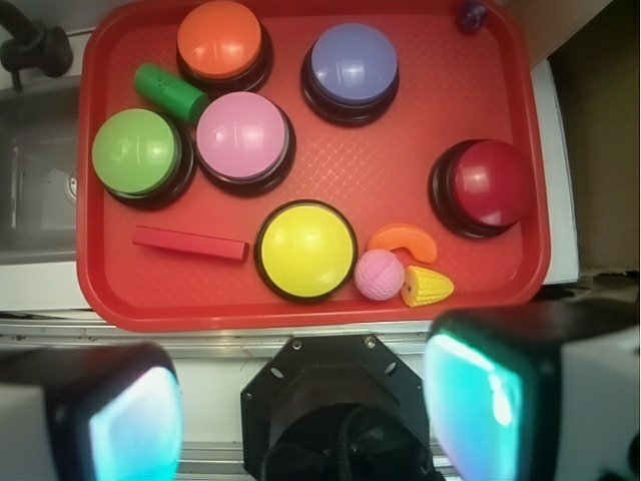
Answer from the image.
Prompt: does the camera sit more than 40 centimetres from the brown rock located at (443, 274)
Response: can't see any brown rock

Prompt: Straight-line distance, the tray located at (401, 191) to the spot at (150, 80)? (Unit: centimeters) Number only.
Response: 22.7

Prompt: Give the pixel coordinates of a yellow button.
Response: (305, 248)

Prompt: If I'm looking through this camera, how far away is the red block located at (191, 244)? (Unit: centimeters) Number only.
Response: 26.3

